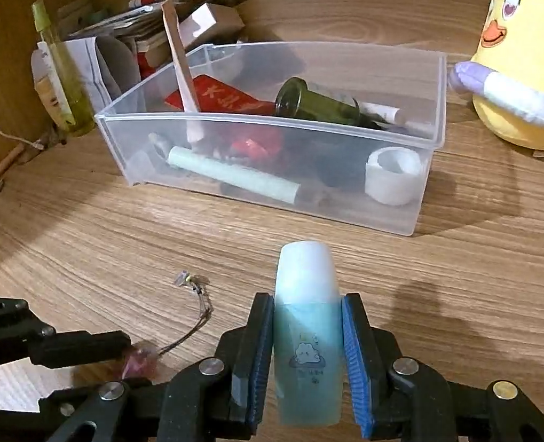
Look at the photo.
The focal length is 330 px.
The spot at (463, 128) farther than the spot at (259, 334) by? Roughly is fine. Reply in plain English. Just about 0.18 m.
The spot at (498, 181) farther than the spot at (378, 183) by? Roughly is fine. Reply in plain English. Just about 0.04 m.
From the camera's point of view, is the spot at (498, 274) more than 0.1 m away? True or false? True
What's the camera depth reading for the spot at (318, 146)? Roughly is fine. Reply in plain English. Around 0.17 m.
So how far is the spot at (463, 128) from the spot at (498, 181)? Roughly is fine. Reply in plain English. Just about 0.08 m.
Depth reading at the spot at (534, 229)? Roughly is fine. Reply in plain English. The camera is 0.18 m from the spot at (534, 229).
